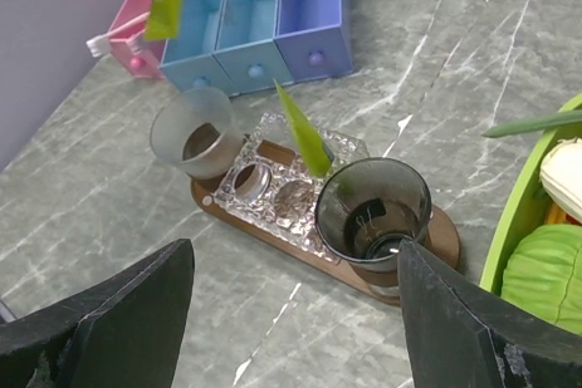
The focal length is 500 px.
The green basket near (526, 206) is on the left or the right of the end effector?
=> right
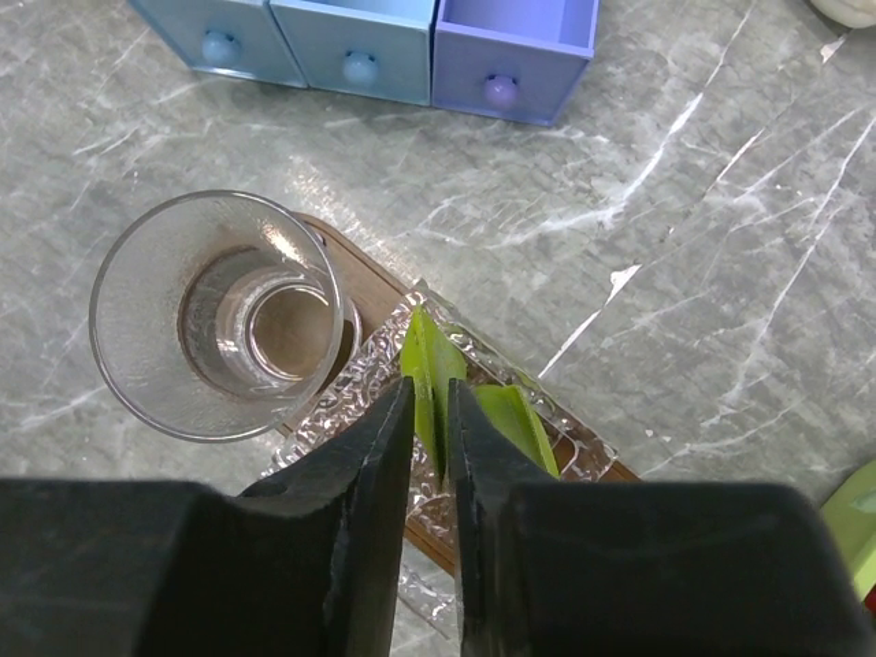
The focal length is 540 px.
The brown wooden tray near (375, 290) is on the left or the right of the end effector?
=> left
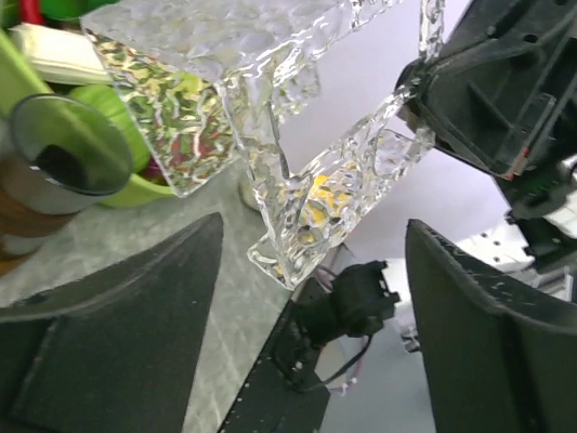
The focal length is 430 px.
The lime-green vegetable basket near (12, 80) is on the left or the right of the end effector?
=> left
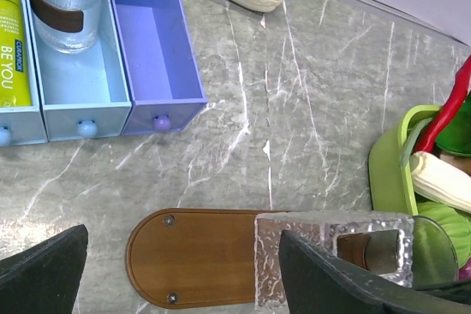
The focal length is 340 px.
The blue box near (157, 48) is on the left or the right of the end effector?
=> left
